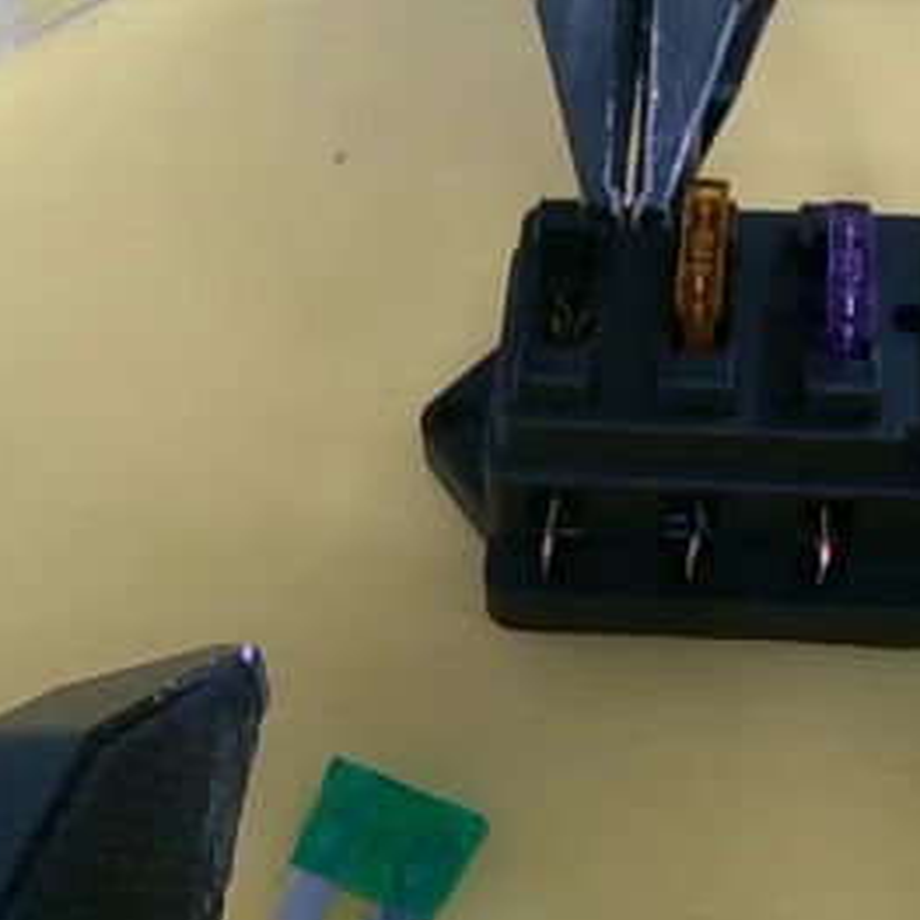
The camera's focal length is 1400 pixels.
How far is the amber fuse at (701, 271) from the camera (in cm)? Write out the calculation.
Physical size ≈ 1.9 cm
Edge pixels: (695, 351), (710, 181)
Apparent size = sqrt((710 - 695)^2 + (351 - 181)^2) = 171 px
Depth = focal length * physical size / apparent size = 1400 * 1.9 / 171 = 15.6 cm
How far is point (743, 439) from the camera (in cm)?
15.3
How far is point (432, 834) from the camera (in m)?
0.15
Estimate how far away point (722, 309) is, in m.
0.16
